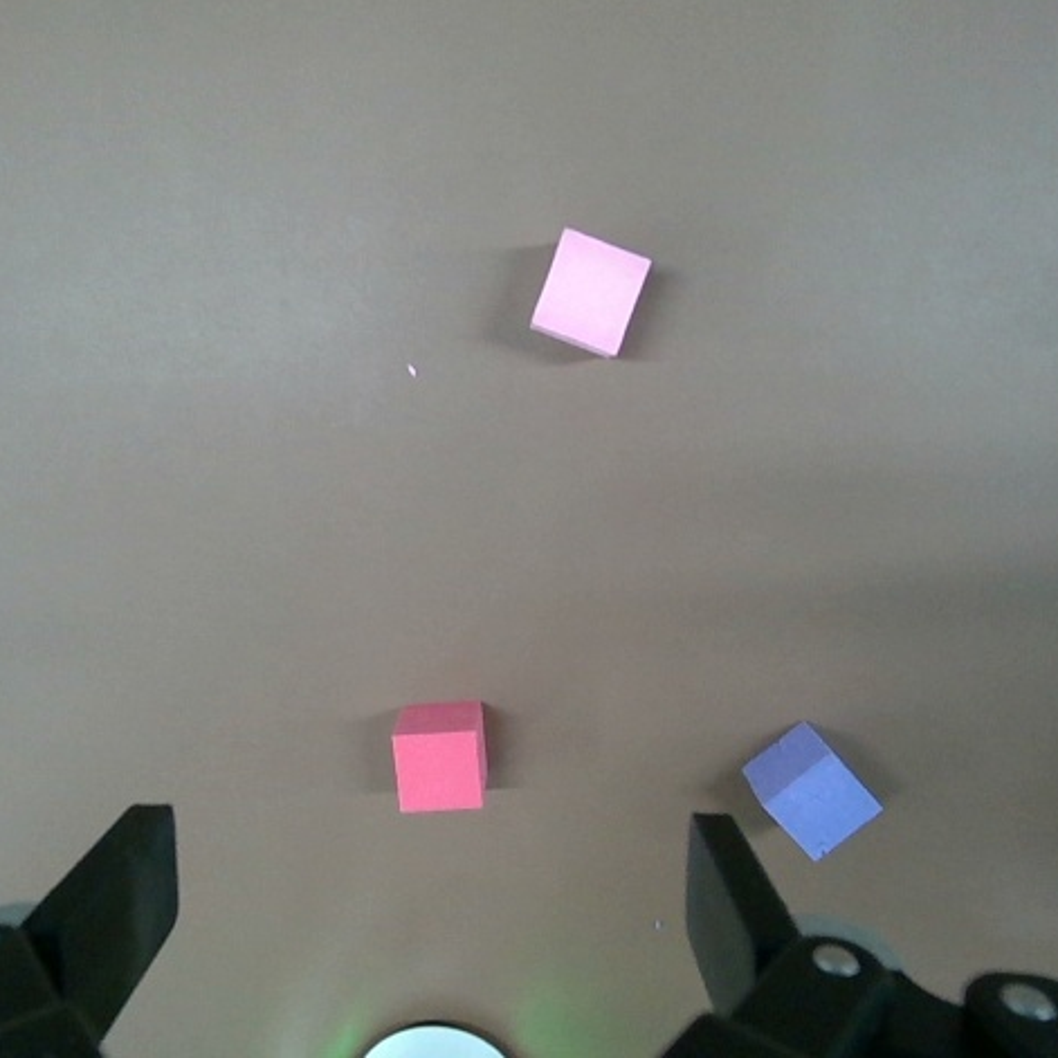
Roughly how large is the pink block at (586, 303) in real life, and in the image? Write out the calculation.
Physical span ≈ 6.4 cm
Edges: (572, 342), (608, 245)
Apparent span = √((608 − 572)² + (342 − 245)²) = 103 px
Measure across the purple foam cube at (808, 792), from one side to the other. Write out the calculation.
Physical span ≈ 6.1 cm
Edges: (776, 821), (842, 763)
Apparent span = √((842 − 776)² + (821 − 763)²) = 88 px
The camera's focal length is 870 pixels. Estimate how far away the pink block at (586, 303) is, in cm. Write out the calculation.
Depth = focal length × physical span ÷ apparent span = 870 × 6.4 ÷ 103 = 54.1 cm
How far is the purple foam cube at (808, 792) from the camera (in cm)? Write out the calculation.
Depth = focal length × physical span ÷ apparent span = 870 × 6.1 ÷ 88 = 60.3 cm
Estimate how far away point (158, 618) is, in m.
0.668
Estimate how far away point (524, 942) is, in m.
0.706
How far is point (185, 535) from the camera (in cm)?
65.5
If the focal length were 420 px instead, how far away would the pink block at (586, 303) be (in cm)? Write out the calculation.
Depth = focal length × physical span ÷ apparent span = 420 × 6.4 ÷ 103 = 26.1 cm
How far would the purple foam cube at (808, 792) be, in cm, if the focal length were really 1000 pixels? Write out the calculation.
Depth = focal length × physical span ÷ apparent span = 1000 × 6.1 ÷ 88 = 69.3 cm
